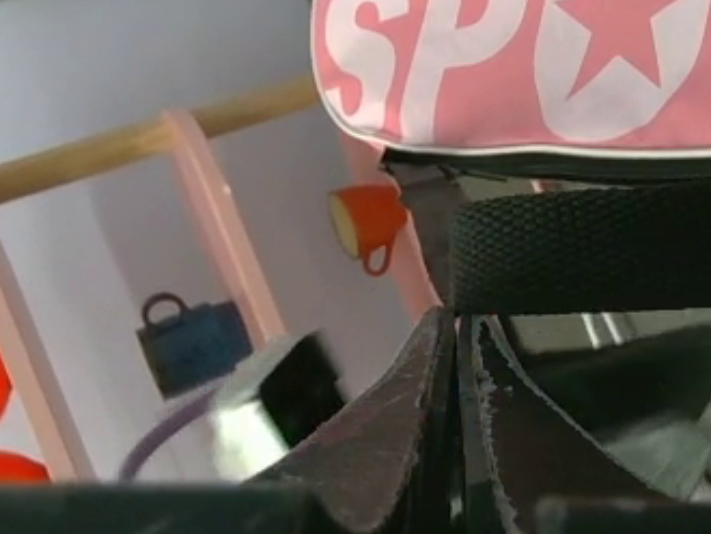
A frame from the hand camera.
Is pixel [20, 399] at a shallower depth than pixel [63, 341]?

Yes.

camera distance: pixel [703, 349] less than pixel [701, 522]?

No.

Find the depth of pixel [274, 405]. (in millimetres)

319

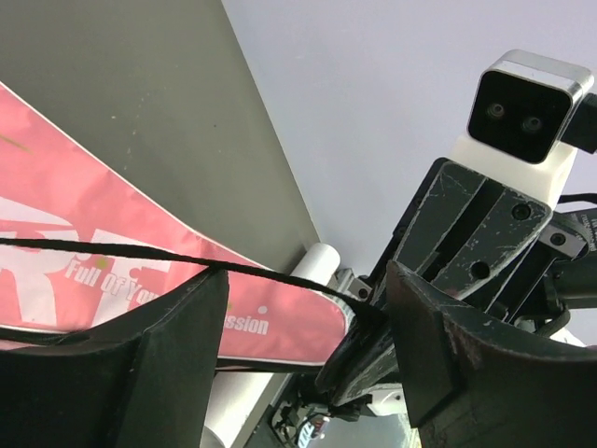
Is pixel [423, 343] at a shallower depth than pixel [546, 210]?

Yes.

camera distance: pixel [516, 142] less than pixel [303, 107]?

Yes.

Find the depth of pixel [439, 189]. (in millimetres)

178

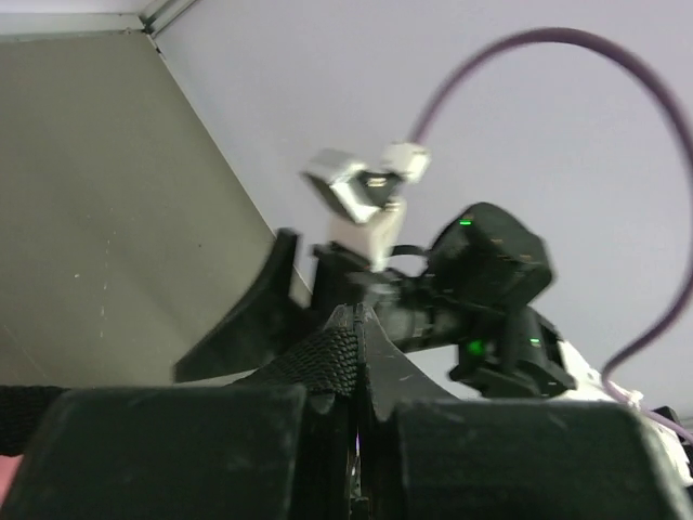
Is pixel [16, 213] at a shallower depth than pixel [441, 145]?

Yes.

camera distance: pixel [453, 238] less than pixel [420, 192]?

Yes.

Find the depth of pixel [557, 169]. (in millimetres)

610

